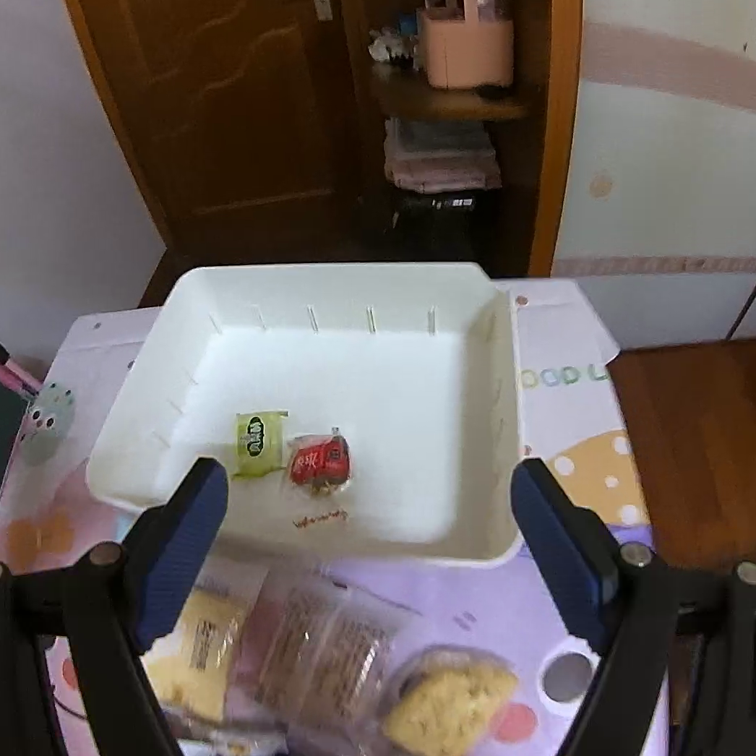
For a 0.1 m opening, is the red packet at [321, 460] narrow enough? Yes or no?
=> yes
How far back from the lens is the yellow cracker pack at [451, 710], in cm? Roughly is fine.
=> 20 cm
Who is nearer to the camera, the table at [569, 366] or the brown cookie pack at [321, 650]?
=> the brown cookie pack
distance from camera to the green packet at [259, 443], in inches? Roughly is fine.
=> 14 in
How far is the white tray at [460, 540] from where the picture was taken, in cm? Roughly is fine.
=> 31 cm
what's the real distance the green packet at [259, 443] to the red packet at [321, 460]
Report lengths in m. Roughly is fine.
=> 0.07 m
